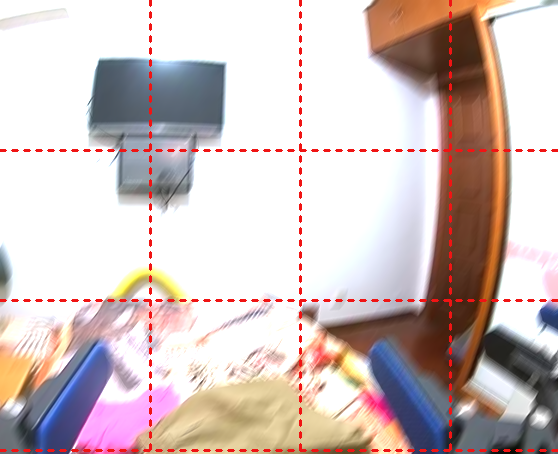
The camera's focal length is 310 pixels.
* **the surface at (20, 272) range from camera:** 1.29 m
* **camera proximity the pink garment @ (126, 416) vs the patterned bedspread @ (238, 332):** the pink garment
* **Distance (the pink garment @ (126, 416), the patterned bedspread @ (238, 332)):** 0.42 m
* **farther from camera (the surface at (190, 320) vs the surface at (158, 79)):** the surface at (158, 79)
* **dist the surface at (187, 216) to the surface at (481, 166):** 2.05 m
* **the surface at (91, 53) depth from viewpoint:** 1.33 m
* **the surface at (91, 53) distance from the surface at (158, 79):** 0.47 m
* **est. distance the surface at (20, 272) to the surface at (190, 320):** 1.23 m
